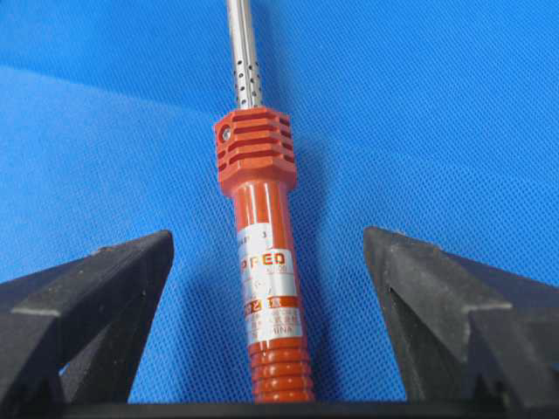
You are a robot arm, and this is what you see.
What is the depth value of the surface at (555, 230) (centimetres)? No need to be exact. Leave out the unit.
17
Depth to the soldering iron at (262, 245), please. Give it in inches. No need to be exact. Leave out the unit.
6
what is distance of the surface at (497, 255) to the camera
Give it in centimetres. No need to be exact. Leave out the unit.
17
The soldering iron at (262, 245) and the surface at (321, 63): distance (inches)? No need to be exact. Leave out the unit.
4
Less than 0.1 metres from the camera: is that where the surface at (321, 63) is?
No
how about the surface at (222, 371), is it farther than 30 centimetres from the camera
No
